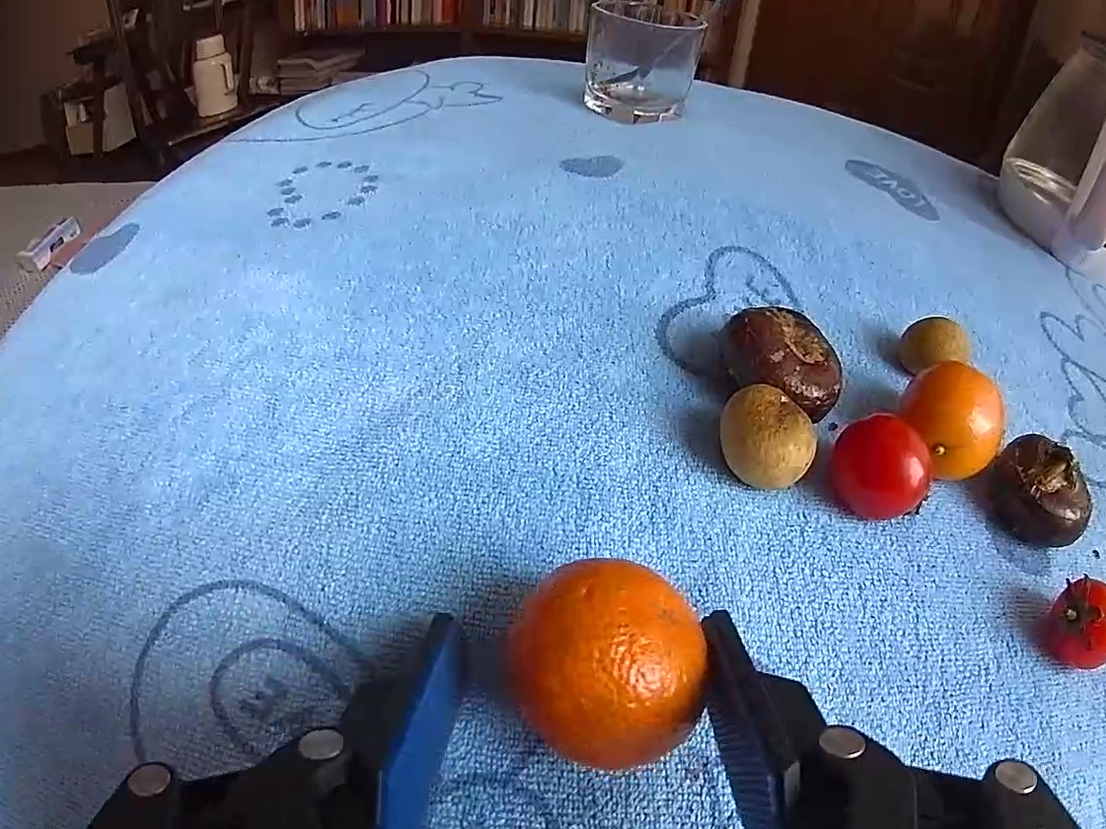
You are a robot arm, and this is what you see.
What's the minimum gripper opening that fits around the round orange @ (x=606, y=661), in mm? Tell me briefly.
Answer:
Probably around 35 mm.
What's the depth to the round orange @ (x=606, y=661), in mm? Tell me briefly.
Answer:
Roughly 94 mm.
